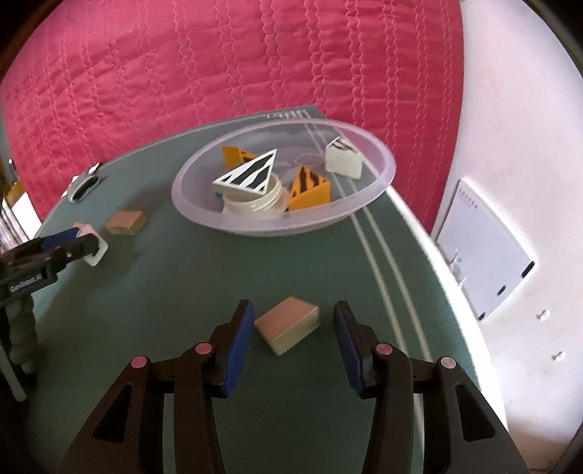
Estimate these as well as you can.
Operator: Need the farther of pixel <262, 369> and pixel <314, 248> from the camera.
Robot: pixel <314, 248>
Operator: So how far away from us is pixel <153, 256> in this picture?
Robot: 179 mm
Operator: What is the distance between the camera and pixel <355, 163>?
Robot: 209 mm
Operator: How far from the camera would you say pixel <157, 298> is?
Robot: 148 mm
Operator: Pixel <314, 248> from pixel <355, 163>, distance?
Robot: 105 mm
Operator: Pixel <212, 370> — depth?
Robot: 67 mm
Operator: What is the depth value of pixel <220, 222>?
Robot: 146 mm
